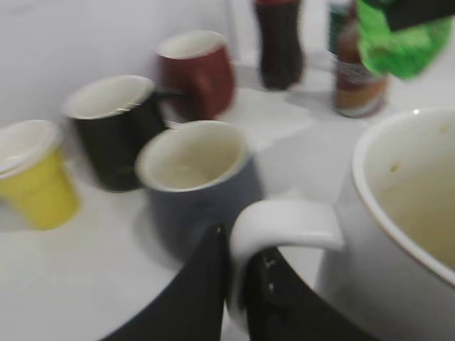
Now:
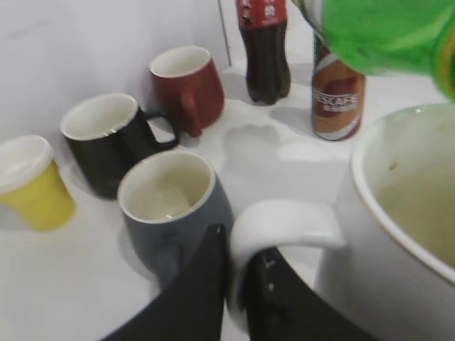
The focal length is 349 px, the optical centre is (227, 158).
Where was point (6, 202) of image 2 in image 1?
[5, 191]
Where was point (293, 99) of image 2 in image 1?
[309, 83]
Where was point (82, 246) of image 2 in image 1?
[92, 240]
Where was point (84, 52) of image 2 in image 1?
[87, 36]
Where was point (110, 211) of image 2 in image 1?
[121, 202]
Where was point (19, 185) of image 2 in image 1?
[21, 169]
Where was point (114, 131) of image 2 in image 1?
[127, 109]
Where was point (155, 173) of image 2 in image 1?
[176, 149]
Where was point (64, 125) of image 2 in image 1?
[69, 107]
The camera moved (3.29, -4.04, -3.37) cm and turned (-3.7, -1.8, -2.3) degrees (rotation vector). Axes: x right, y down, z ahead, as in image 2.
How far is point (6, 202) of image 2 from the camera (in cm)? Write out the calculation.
Match in image 1: (5, 191)
Lens distortion: small
With the camera's turn undone = (5, 191) rotated by (3.7, 1.8, 2.3) degrees = (20, 159)
Shift in y = 159 - 202 = -43 px
Pixels from centre = 159 - 158 = 1 px
Depth = (focal length * move down - pixels from centre * move ahead) / shift = (349 * (-4.04) - 1 * (-3.37)) / (-43) = (-1409.96 - (-3.37)) / (-43) = -1406.59 / (-43) = 32.7 cm
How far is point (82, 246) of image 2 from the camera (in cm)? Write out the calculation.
Match in image 1: (92, 240)
Lens distortion: small
With the camera's turn undone = (92, 240) rotated by (3.7, 1.8, 2.3) degrees = (103, 211)
Shift in y = 211 - 246 = -35 px
Pixels from centre = 211 - 158 = 53 px
Depth = (focal length * move down - pixels from centre * move ahead) / shift = (349 * (-4.04) - 53 * (-3.37)) / (-35) = (-1409.96 - (-178.61)) / (-35) = -1231.35 / (-35) = 35.2 cm
